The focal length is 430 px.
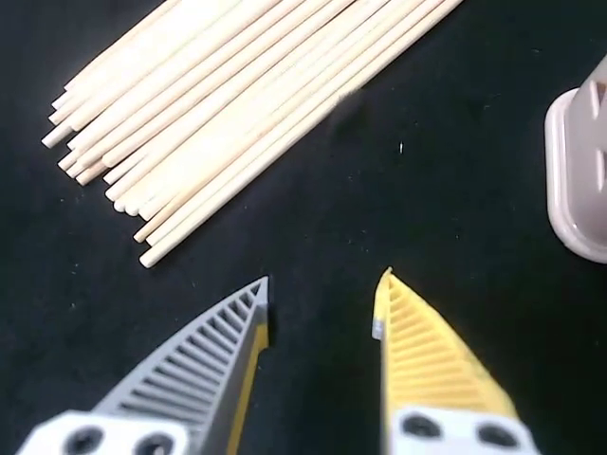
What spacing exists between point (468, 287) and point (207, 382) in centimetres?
10.6

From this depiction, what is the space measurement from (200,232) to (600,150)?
0.14 metres

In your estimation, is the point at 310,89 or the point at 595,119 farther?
the point at 310,89

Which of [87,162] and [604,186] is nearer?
[604,186]

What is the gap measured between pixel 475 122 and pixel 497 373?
9.7 cm

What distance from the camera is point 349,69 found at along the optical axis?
0.617 ft

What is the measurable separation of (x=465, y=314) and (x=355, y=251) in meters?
0.04

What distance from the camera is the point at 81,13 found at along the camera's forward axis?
216 millimetres

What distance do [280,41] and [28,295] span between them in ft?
0.49

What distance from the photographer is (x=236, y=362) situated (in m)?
0.10

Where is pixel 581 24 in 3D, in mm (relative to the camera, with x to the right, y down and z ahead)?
(128, -88, 189)

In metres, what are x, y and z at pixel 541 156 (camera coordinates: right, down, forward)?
(0.098, -0.026, 0.170)

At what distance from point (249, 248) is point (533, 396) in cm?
11.1

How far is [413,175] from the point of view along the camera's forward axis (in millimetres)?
172

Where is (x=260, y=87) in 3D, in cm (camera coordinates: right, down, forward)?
(-1.4, -5.9, 18.9)

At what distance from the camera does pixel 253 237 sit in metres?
0.17

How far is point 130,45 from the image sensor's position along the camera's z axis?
20.5 centimetres

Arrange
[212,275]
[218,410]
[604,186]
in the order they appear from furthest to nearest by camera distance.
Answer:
[212,275] > [604,186] > [218,410]

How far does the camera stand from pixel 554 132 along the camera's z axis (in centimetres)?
16.4

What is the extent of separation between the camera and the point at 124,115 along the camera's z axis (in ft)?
0.63

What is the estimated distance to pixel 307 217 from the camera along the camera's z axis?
0.17m

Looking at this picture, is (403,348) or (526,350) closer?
(403,348)

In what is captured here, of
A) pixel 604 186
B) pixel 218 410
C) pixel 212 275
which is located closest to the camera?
pixel 218 410
